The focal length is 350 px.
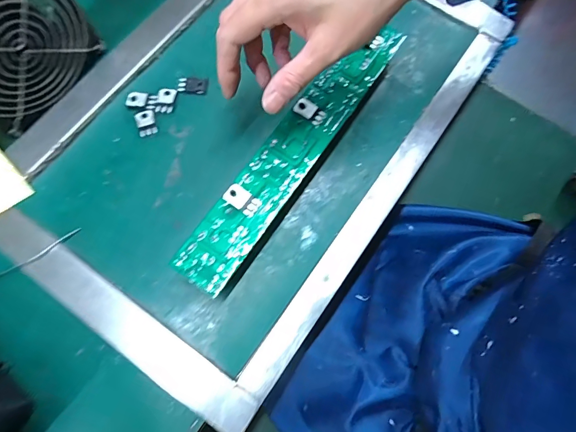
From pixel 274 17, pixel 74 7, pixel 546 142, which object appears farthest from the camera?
pixel 546 142

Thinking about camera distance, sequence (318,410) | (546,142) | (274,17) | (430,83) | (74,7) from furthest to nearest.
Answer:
(546,142) > (318,410) > (430,83) > (74,7) > (274,17)

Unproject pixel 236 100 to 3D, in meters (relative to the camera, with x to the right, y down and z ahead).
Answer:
(-0.047, -0.106, 0.319)

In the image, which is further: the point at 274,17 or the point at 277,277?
the point at 277,277

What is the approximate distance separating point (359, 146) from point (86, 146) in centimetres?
24.4

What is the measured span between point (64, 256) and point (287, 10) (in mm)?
246

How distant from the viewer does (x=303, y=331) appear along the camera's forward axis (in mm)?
271

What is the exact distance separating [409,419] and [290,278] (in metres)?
0.195

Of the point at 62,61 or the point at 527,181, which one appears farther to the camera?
the point at 527,181

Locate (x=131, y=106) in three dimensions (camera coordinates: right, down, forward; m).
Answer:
(-0.144, -0.100, 0.318)

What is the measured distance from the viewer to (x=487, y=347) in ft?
0.797

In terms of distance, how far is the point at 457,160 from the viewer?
4.200 feet

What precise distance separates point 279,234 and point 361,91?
0.143 meters

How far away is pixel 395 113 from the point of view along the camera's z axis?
1.081 feet

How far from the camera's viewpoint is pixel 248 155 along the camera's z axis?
0.311 meters

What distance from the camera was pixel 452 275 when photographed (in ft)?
1.217

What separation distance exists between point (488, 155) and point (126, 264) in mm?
1313

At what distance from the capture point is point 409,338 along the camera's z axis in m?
0.344

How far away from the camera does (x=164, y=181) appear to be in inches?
11.94

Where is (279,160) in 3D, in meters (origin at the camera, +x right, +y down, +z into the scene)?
(-0.007, -0.045, 0.282)

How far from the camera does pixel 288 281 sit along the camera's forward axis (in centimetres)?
28.5

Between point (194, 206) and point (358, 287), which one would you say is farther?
point (358, 287)

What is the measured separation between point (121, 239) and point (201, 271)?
83mm
